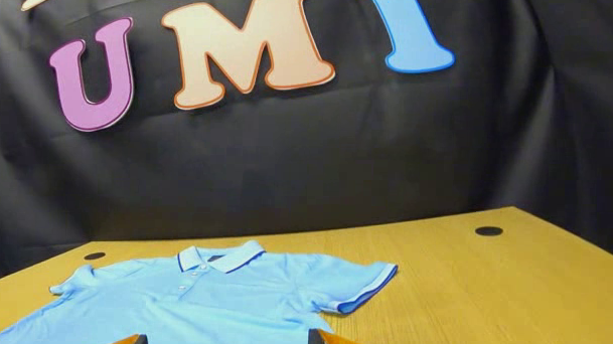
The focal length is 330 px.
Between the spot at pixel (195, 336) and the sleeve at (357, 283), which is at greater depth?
the sleeve at (357, 283)
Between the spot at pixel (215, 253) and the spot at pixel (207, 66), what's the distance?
about 46.2 centimeters
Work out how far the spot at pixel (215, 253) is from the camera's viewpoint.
about 57.9 centimeters
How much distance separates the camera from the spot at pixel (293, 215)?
about 70.9 centimeters
